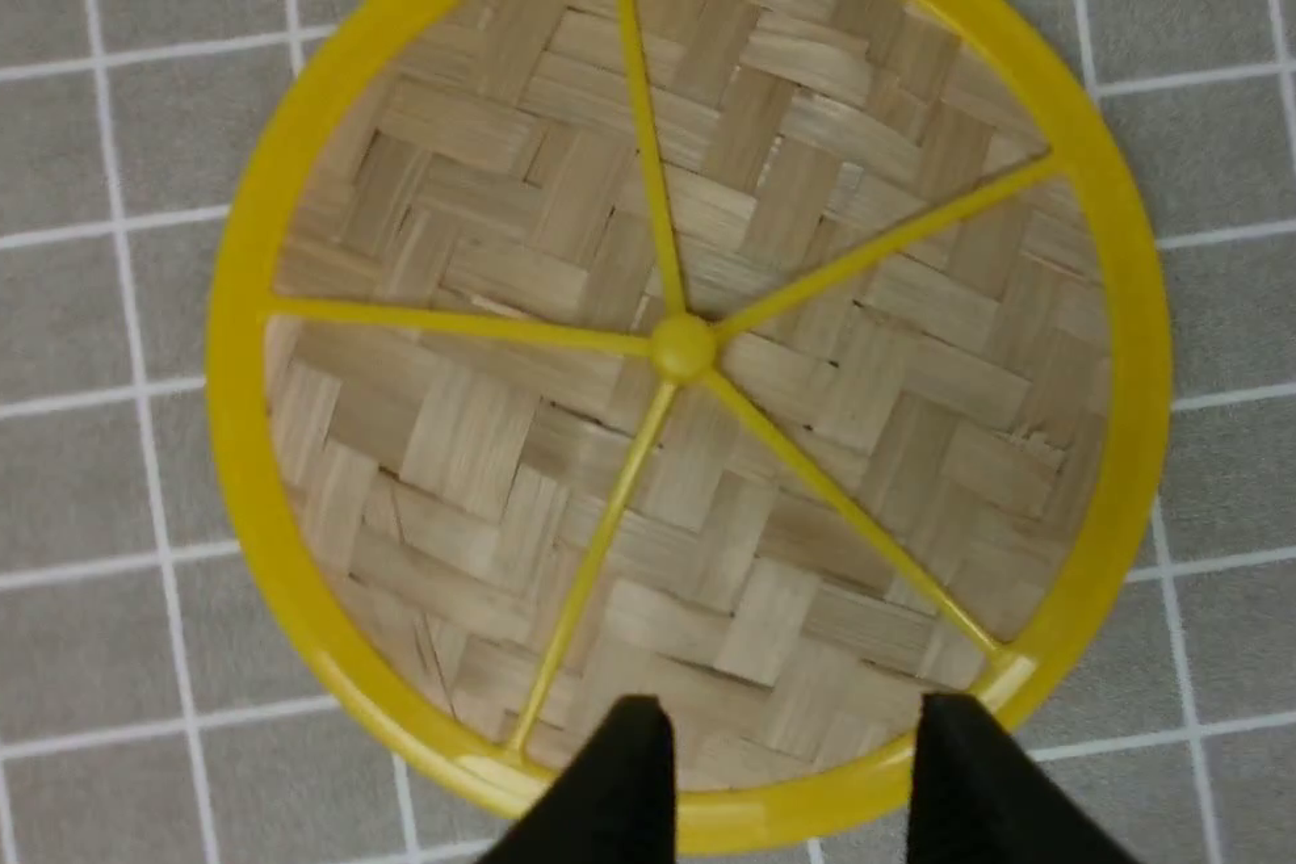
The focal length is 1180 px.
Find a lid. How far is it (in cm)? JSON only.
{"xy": [839, 395], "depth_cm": 24.8}
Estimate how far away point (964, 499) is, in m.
0.254
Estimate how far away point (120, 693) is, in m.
0.277
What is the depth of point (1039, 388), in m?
0.258
